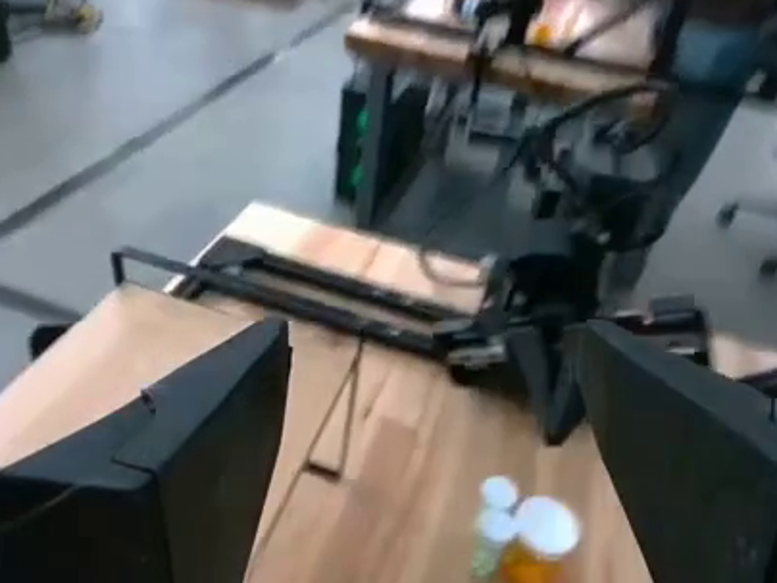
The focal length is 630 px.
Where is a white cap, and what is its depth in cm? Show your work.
Location: (547, 524)
Opposite edges: (526, 546), (566, 506)
Apparent span = √((566 - 526)² + (546 - 506)²) = 57 px
Physical span ≈ 4.2 cm
Distance = focal length · physical span / apparent span = 630 · 4.2 / 57 = 46.4 cm
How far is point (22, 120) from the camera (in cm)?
268.3
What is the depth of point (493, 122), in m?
2.470
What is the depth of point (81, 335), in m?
0.439
